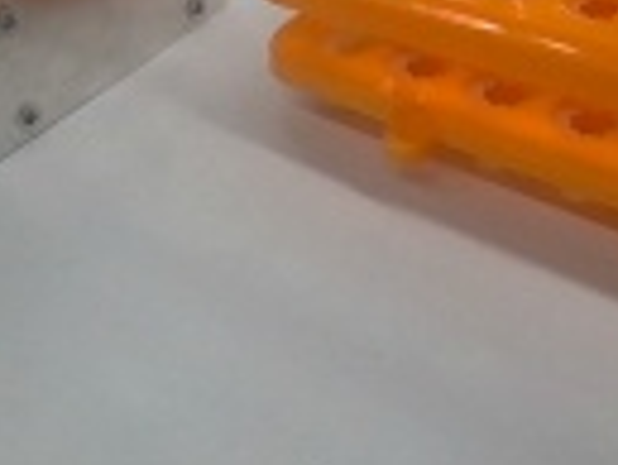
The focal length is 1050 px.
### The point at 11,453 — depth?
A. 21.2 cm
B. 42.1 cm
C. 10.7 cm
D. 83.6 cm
A

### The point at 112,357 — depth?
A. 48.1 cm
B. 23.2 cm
B

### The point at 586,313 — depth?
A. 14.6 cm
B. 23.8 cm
B

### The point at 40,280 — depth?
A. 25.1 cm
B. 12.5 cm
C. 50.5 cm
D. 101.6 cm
A

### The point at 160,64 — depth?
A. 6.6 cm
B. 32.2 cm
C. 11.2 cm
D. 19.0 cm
B

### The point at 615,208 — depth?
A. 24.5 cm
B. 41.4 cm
A

